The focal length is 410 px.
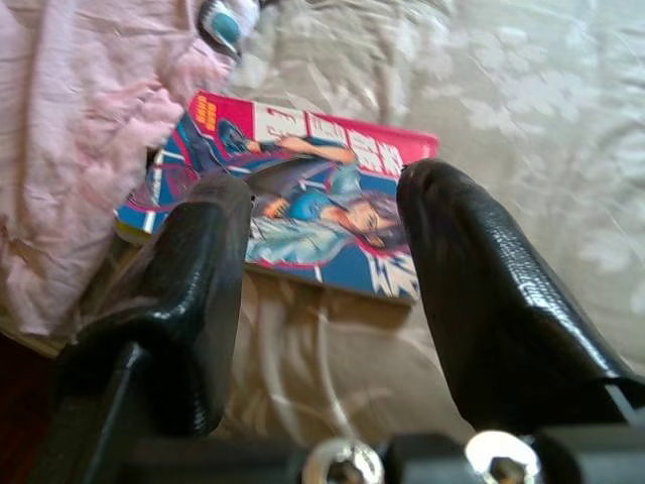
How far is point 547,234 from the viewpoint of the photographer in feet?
0.944

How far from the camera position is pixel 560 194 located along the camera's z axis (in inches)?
12.04

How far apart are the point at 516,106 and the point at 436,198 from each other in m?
0.334

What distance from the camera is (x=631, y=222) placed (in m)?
0.293

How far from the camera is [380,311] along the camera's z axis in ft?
0.851

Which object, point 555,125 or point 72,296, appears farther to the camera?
point 555,125

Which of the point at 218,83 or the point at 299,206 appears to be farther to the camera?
the point at 218,83

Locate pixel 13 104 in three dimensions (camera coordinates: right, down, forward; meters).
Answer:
(-0.237, -0.104, 0.311)

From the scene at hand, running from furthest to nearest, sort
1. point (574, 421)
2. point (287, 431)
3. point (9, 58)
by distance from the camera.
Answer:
point (9, 58)
point (287, 431)
point (574, 421)

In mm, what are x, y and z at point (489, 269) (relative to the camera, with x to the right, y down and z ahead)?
(26, 5, 61)

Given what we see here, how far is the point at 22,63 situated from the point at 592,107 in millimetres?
483

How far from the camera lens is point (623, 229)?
29.0 cm

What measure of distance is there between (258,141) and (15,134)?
7.14 inches

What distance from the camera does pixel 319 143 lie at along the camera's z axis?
0.322 meters

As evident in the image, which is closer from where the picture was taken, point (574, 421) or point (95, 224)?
point (574, 421)

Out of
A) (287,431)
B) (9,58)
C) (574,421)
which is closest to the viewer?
(574,421)

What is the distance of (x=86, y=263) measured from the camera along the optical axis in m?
0.277

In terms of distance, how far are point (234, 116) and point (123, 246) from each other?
0.444ft

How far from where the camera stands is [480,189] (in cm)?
7.5

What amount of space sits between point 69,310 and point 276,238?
15.3 centimetres

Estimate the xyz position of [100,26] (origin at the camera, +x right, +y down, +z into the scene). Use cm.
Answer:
(-18.9, -18.2, 34.4)

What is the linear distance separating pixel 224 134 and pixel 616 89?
0.357m

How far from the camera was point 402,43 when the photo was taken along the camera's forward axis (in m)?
0.394
